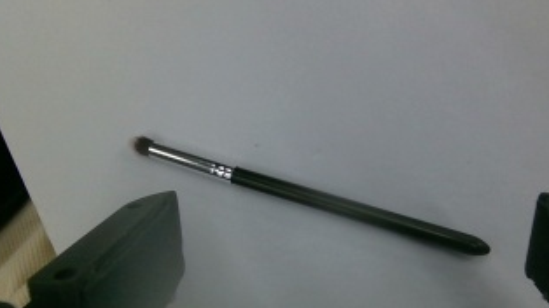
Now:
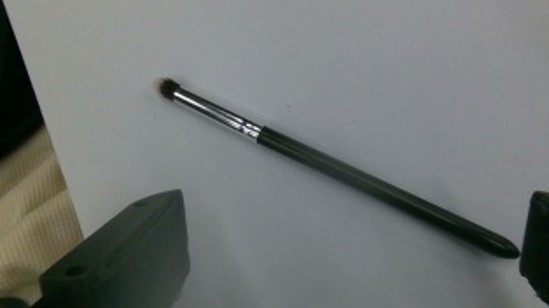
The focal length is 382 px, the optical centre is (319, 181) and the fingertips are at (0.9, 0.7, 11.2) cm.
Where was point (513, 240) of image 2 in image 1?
[482, 238]
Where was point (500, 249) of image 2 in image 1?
[473, 247]
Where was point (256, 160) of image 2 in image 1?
[231, 199]
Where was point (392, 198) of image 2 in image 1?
[363, 215]
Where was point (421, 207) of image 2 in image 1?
[391, 219]
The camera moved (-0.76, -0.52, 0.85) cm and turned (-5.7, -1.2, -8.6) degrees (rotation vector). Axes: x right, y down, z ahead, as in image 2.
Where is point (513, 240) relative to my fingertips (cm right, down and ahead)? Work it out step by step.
Same point in image 1: (482, 238)
Lens distortion: small
Without the rotation = (482, 238) rotated by (5.7, 1.2, 8.6) degrees = (482, 224)
Disparity in x = 482 - 513 = -31 px
Pixels from centre = 482 - 319 = 163 px
Depth = (focal length * move right - pixels from centre * move ahead) / disparity = (382 * (-0.76) - 163 * 0.85) / (-31) = (-290.32 - 138.55) / (-31) = -428.87 / (-31) = 13.8 cm
Right of the camera = (x - centre x) * depth / focal length = (513 - 319) * 13.8 / 382 = 7.0 cm
Down from the camera = (y - centre y) * depth / focal length = (240 - 181) * 13.8 / 382 = 2.1 cm
From the fingertips = (right, down, depth) - fingertips = (7.0, 2.1, 13.8) - (0.9, 0.7, 11.2) = (6.1, 1.4, 2.6) cm
Between the fingers? no
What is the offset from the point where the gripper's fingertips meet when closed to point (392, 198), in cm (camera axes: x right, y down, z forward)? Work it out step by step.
Same point in image 1: (363, 215)
Lens distortion: small
Without the rotation = (363, 215) rotated by (5.7, 1.2, 8.6) degrees = (368, 184)
Disparity in x = 368 - 392 = -24 px
Pixels from centre = 368 - 319 = 49 px
Depth = (focal length * move right - pixels from centre * move ahead) / disparity = (382 * (-0.76) - 49 * 0.85) / (-24) = (-290.32 - 41.65) / (-24) = -331.97 / (-24) = 13.8 cm
Right of the camera = (x - centre x) * depth / focal length = (392 - 319) * 13.8 / 382 = 2.6 cm
Down from the camera = (y - centre y) * depth / focal length = (198 - 181) * 13.8 / 382 = 0.6 cm
From the fingertips = (right, down, depth) - fingertips = (2.6, 0.6, 13.8) - (0.9, 0.7, 11.2) = (1.7, -0.1, 2.6) cm
Between the fingers? no
